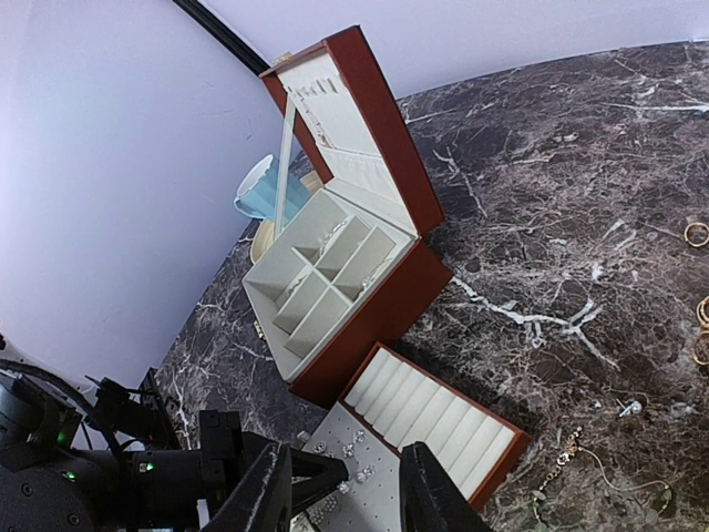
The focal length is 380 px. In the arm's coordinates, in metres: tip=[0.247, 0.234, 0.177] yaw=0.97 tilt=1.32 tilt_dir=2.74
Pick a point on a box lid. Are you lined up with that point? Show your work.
Box lid: at (352, 135)
Where the gripper would land if lowered straight down: (521, 505)
Gap right in the image: about -0.024 m
Gap up in the image: about 0.301 m
Image right, in the arm's axes = (cos(yaw), sin(yaw)) = (cos(0.97), sin(0.97)) = (0.565, 0.825)
Image up, in the arm's axes = (-sin(yaw), cos(yaw)) = (-0.825, 0.565)
Move = gap right * image right + gap up * image up = -0.024 * (0.565, 0.825) + 0.301 * (-0.825, 0.565) = (-0.262, 0.150) m
Goal = tip + move = (0.247, 0.234) + (-0.262, 0.150) = (-0.015, 0.384) m
Length of the move = sqrt((-0.262)^2 + 0.150^2) = 0.302 m
Lined up (within 0.02 m)? 0.302 >= 0.02, so no
